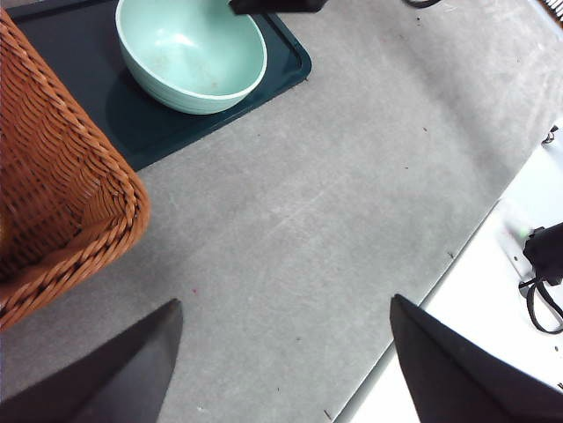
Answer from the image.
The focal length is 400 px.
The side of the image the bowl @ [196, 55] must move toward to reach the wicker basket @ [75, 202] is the left.
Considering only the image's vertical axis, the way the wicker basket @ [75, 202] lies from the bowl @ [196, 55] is down.
